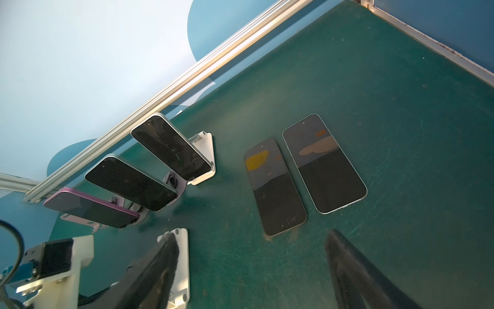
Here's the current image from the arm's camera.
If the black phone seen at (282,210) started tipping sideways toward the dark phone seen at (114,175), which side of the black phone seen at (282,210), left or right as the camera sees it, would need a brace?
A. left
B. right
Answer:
A. left
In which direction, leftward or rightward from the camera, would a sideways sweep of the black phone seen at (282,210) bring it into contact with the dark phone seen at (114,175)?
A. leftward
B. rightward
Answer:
A. leftward
